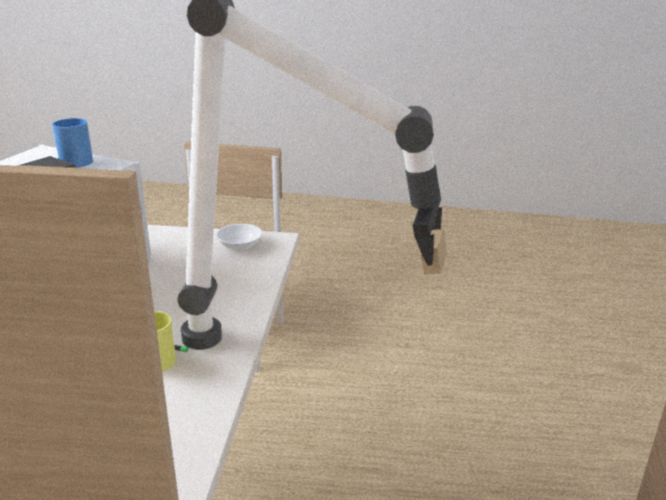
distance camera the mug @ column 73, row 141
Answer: Approximately 1.52m.
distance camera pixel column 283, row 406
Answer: Approximately 2.63m.
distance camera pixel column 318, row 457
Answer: Approximately 2.39m.
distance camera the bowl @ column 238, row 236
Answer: Approximately 1.82m.
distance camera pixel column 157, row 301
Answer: Approximately 1.54m.
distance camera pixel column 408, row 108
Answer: Approximately 1.13m.
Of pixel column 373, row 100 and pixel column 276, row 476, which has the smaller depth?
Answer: The closer one is pixel column 373, row 100.
